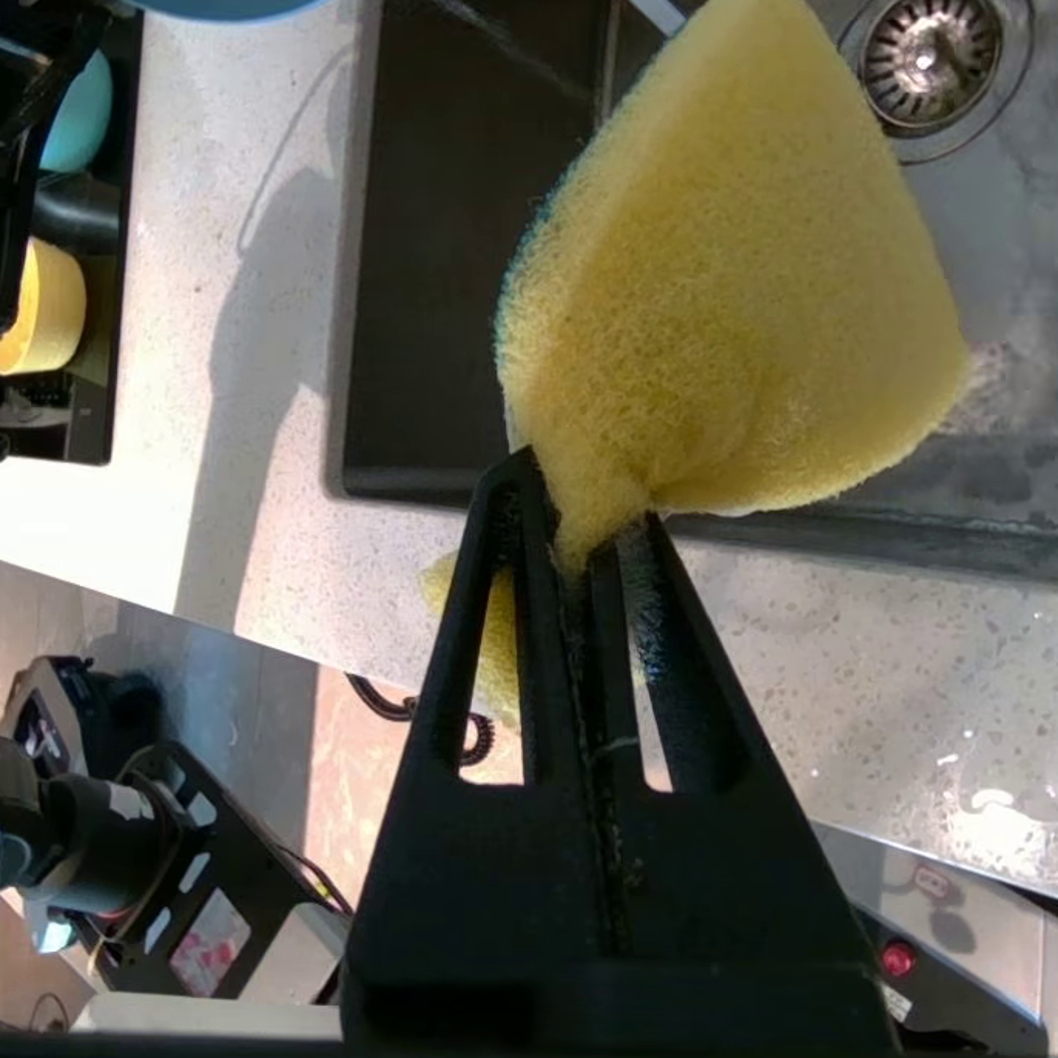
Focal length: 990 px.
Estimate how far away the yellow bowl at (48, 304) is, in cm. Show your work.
True size ≈ 11.1 cm
Edge pixels: (20, 374), (69, 254)
Size in pixels = √((69 - 20)² + (374 - 254)²) = 130 px
Distance = focal length · true size / size in pixels = 990 · 11.1 / 130 = 84.5 cm
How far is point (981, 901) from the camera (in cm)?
85.3
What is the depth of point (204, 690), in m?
2.513
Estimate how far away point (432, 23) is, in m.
0.605
